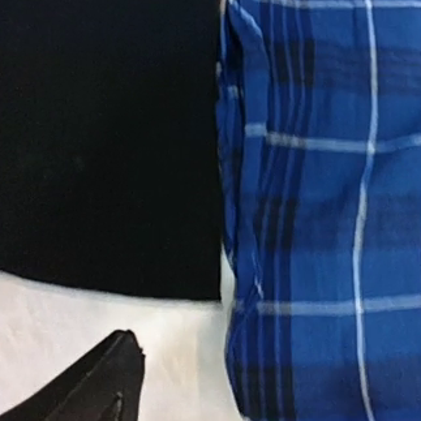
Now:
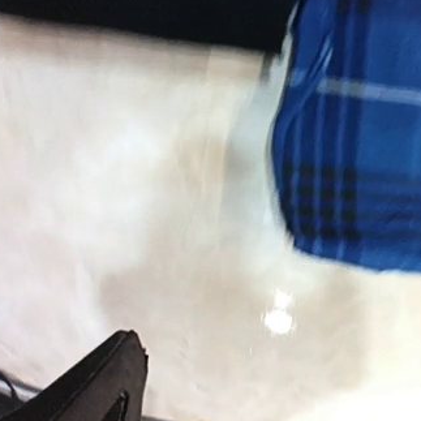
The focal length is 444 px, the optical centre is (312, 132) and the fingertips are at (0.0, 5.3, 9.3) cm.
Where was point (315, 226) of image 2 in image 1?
[262, 409]
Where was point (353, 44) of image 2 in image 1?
[280, 274]
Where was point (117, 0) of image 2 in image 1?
[95, 270]
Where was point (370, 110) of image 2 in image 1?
[298, 322]
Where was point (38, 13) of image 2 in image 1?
[35, 273]
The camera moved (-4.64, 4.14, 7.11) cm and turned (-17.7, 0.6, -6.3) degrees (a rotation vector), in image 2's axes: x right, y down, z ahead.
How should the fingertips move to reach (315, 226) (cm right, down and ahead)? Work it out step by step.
Match in image 1: (262, 409)
Lens distortion: too large to triangulate
Depth ~ 19.4 cm
Right of the camera = (x - centre x) * depth / focal length = (315 - 312) * 19.4 / 444 = 0.1 cm
Down from the camera = (y - centre y) * depth / focal length = (226 - 132) * 19.4 / 444 = 4.1 cm
From the fingertips = (right, down, depth) - fingertips = (0.1, 4.1, 19.4) - (0.0, 5.3, 9.3) = (0.1, -1.2, 10.1) cm
Is that point where the fingertips would close? no
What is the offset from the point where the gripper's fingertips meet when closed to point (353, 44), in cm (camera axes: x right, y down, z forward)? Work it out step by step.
Match in image 1: (280, 274)
Lens distortion: too large to triangulate
Depth ~ 20.2 cm
Right of the camera = (x - centre x) * depth / focal length = (353 - 312) * 20.2 / 444 = 1.9 cm
Down from the camera = (y - centre y) * depth / focal length = (44 - 132) * 20.2 / 444 = -4.0 cm
From the fingertips = (right, down, depth) - fingertips = (1.9, -4.0, 20.2) - (0.0, 5.3, 9.3) = (1.9, -9.3, 10.9) cm
Is that point where the fingertips would close? no
